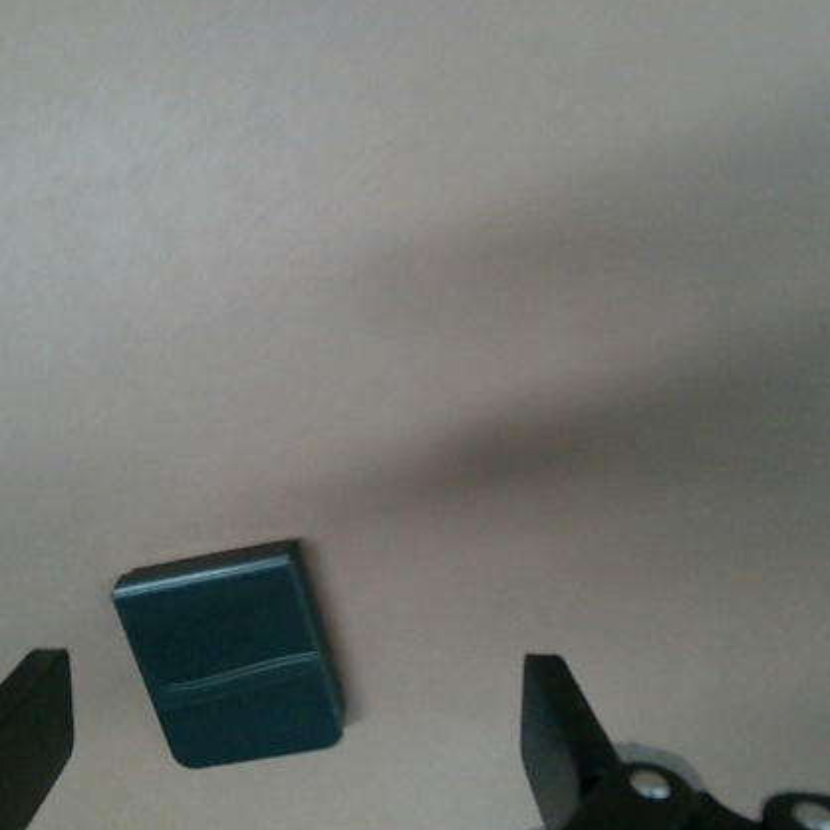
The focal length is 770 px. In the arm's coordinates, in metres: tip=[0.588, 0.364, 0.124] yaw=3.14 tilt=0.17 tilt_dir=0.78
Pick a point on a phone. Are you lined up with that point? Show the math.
Phone: at (231, 654)
Where the gripper would land: (362, 477)
Gap right in the picture ≈ -0.050 m
Gap up in the picture ≈ -0.067 m
Picture right, in the arm's axes = (cos(yaw), sin(yaw)) = (cos(3.14), sin(3.14)) = (-1.000, 0.002)
Picture up, in the arm's axes = (-sin(yaw), cos(yaw)) = (-0.002, -1.000)
Move = gap right × picture right + gap up × picture up = -0.050 × (-1.000, 0.002) + (-0.067) × (-0.002, -1.000) = (0.050, 0.067) m
New position = tip + move = (0.588, 0.364) + (0.050, 0.067) = (0.638, 0.431) m
Length of the move = √(0.050² + 0.067²) = 0.084 m
Lined up (within 0.02 m)? 0.084 ≥ 0.02, so no
